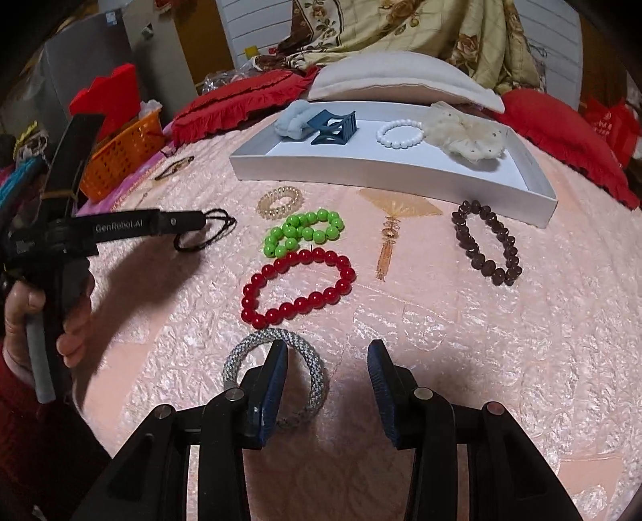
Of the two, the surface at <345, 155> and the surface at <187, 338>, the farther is the surface at <345, 155>.
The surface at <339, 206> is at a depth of 19.9 centimetres.
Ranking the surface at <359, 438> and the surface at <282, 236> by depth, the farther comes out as the surface at <282, 236>.
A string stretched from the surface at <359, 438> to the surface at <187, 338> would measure 12.2 centimetres.
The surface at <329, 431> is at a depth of 10.4 centimetres.
